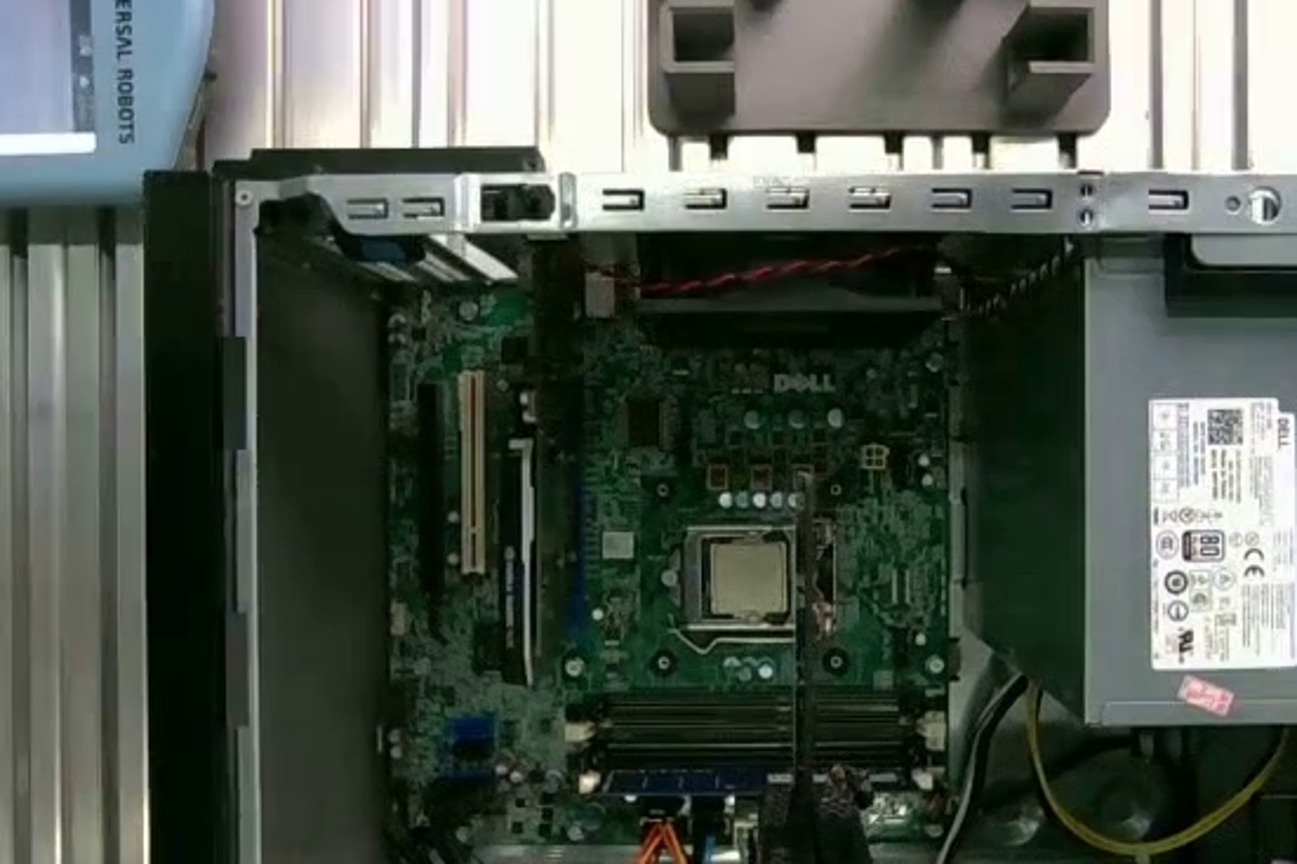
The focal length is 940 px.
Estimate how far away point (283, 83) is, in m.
0.419
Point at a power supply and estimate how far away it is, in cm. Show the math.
Pixel: (1178, 497)
Edge pixels: (1164, 257), (1170, 724)
Size in the image = √((1170 − 1164)² + (724 − 257)²) = 467 px
Actual size ≈ 13.3 cm
Depth = focal length × actual size / size in the image = 940 × 13.3 / 467 = 26.8 cm
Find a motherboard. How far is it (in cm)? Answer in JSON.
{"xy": [686, 427], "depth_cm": 40.5}
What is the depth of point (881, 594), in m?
0.408
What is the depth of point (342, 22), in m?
0.419
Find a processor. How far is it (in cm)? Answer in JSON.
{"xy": [742, 577], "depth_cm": 40.1}
